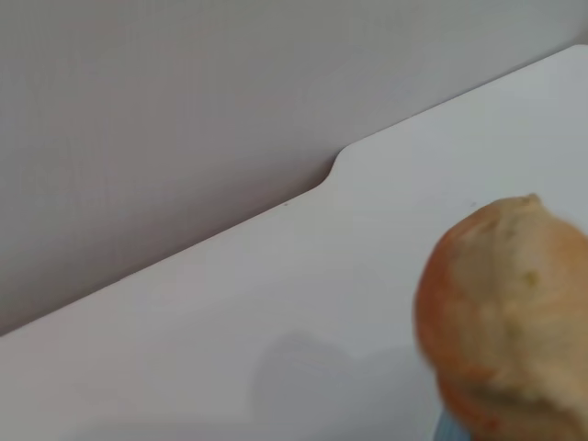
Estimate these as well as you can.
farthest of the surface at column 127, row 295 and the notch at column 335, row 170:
The notch at column 335, row 170.
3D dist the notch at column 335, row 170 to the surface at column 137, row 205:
6.2 inches.
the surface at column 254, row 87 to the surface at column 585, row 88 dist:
15.0 inches.
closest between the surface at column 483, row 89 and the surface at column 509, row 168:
The surface at column 509, row 168.
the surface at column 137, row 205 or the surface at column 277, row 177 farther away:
The surface at column 277, row 177.
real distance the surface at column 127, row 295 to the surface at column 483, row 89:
14.8 inches.
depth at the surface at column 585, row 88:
21.6 inches.
